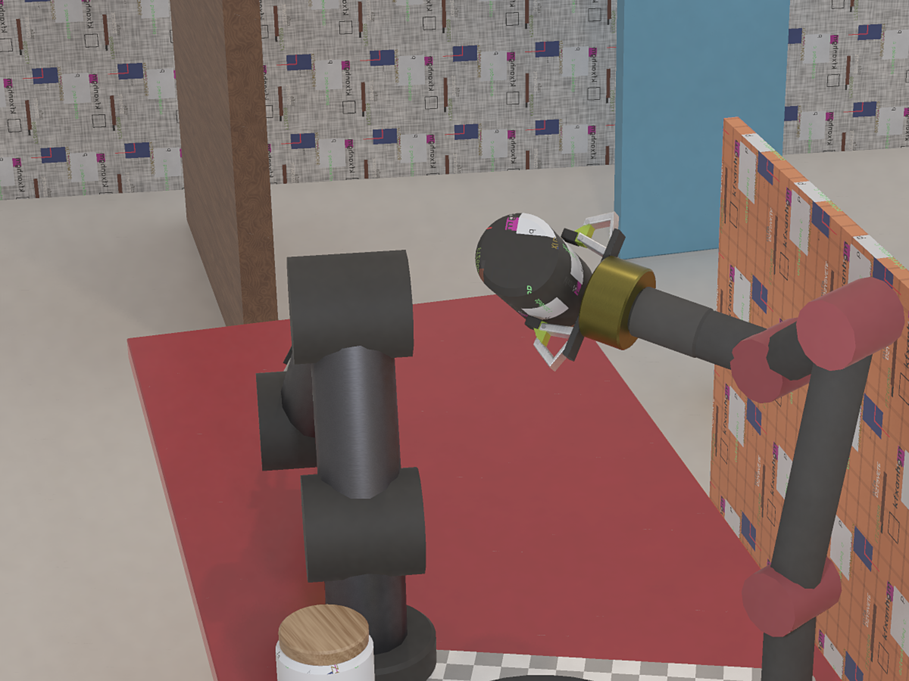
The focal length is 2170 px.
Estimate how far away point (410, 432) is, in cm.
247.3
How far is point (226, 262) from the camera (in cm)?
405.7
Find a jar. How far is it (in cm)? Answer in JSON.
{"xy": [325, 645], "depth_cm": 184.7}
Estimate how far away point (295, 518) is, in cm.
230.1
